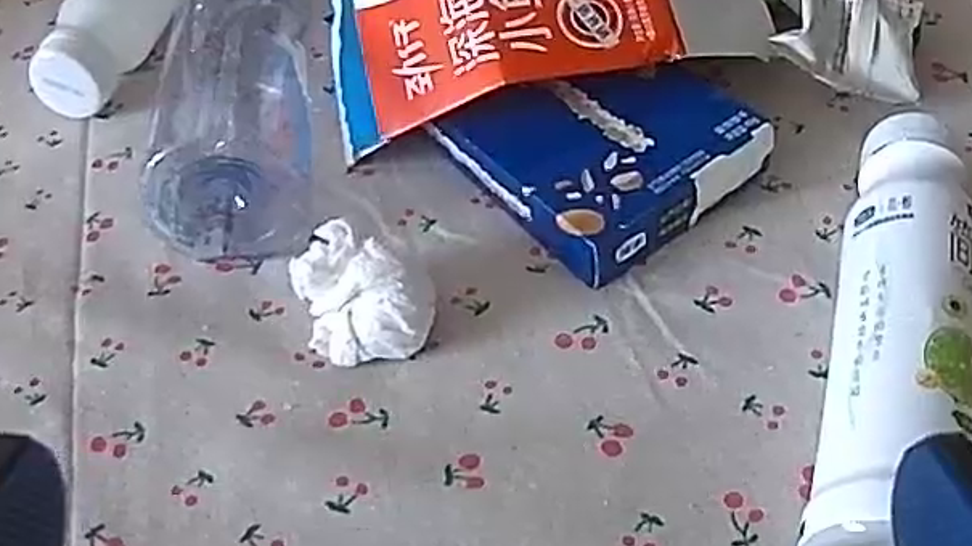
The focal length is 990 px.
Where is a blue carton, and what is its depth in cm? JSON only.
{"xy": [616, 169], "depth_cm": 33.3}
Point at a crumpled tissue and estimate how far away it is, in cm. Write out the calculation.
Position in the image: (367, 294)
Edge pixels: (309, 239), (409, 358)
Size in the image = √((409 − 309)² + (358 − 239)²) = 155 px
Physical size ≈ 4.9 cm
Distance = focal length × physical size ÷ size in the image = 990 × 4.9 ÷ 155 = 31.3 cm
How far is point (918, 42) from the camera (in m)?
0.39
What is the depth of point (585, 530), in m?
0.26
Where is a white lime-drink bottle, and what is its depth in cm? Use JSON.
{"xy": [905, 346], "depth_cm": 24.6}
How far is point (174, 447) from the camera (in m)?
0.28
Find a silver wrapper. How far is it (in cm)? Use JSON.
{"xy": [849, 32], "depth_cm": 37.8}
